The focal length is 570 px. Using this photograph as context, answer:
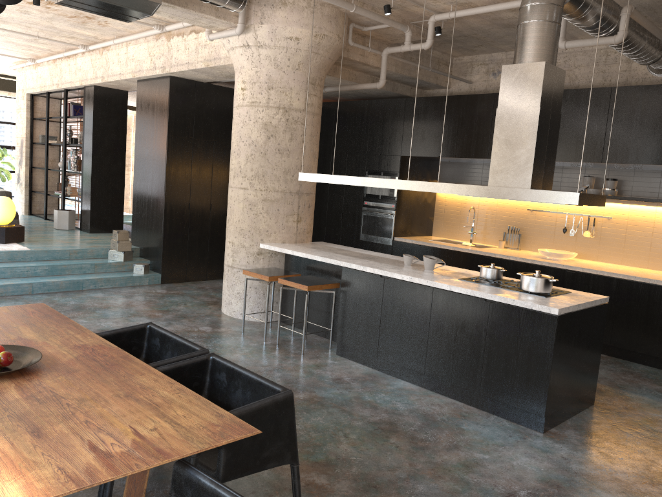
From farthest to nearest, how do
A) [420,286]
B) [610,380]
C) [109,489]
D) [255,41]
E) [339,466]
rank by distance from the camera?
[255,41] > [610,380] > [420,286] > [339,466] > [109,489]

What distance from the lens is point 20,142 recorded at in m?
12.4

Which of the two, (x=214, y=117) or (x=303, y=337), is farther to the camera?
(x=214, y=117)

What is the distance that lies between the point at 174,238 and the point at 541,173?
564cm

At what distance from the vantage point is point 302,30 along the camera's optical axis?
246 inches

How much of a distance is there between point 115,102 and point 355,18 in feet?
17.4

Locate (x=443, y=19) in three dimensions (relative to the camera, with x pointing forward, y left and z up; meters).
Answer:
(6.54, -1.29, 2.61)

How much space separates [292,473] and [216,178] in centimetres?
668

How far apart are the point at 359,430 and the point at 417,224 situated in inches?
213

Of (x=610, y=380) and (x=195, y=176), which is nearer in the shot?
(x=610, y=380)

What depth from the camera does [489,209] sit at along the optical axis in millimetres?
8673

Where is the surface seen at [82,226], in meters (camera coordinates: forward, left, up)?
(10.37, 4.50, 0.40)

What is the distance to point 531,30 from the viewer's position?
4549 mm

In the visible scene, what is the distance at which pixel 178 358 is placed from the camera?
311cm

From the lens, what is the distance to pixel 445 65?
892cm

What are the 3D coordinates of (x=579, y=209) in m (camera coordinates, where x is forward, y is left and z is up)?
(7.72, -3.35, 0.52)

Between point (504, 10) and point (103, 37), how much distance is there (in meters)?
6.09

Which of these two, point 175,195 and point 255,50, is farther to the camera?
point 175,195

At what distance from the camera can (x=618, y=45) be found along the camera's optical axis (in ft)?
19.1

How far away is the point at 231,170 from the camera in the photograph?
22.6 feet

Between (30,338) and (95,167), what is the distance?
7.63 m

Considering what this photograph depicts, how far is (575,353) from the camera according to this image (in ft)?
14.7

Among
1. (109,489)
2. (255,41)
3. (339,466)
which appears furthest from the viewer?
(255,41)
